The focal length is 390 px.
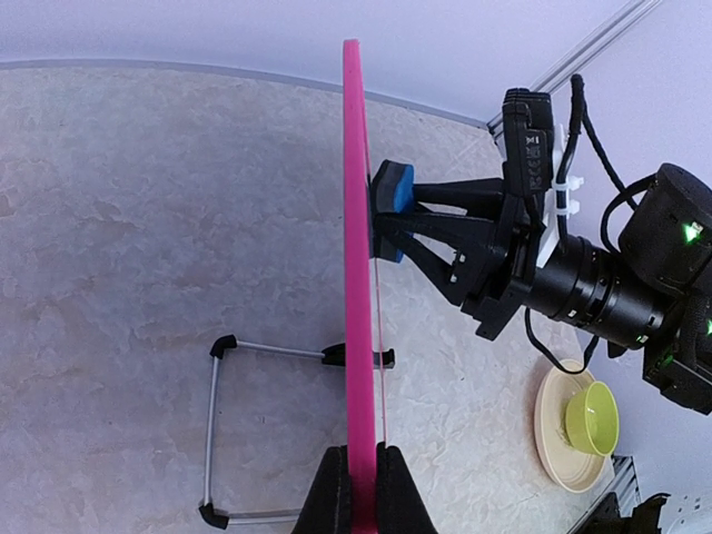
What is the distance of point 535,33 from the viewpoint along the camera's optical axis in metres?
0.54

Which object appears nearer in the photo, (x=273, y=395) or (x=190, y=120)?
(x=273, y=395)

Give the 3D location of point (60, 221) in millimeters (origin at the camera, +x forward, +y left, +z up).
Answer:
(274, 259, 40)

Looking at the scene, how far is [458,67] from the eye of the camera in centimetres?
59.4

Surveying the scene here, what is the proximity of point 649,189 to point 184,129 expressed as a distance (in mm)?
421

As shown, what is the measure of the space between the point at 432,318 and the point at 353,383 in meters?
0.37

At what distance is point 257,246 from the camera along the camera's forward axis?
37.0cm

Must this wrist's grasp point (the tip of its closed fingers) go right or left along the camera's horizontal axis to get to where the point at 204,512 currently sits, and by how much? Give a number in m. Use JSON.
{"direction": "left", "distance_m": 0.118}

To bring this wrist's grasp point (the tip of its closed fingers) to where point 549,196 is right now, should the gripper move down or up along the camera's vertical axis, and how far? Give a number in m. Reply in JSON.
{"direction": "up", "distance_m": 0.089}

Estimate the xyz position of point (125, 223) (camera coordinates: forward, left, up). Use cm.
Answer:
(30.8, 20.7, 4.0)

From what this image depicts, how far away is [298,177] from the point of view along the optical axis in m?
0.43

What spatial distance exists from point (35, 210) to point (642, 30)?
91.5 cm

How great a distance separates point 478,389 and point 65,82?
1.964ft

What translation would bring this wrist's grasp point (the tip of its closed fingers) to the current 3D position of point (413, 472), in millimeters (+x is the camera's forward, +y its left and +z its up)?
(257, -54, -152)

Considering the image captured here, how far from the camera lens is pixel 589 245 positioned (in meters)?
0.22

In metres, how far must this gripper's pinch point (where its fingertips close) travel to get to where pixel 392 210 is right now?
0.17

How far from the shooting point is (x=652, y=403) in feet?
1.78

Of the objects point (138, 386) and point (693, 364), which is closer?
point (693, 364)

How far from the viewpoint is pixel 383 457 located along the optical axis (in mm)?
85

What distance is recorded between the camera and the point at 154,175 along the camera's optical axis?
34.0 centimetres

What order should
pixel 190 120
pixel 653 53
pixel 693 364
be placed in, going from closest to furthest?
1. pixel 693 364
2. pixel 190 120
3. pixel 653 53

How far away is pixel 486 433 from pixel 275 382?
0.851 ft

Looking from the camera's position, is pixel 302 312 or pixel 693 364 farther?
pixel 302 312

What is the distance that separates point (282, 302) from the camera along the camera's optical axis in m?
0.36

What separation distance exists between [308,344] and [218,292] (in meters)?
0.10

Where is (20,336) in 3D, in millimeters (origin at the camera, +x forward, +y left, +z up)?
(224, 262, -54)

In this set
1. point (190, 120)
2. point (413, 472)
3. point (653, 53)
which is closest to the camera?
point (413, 472)
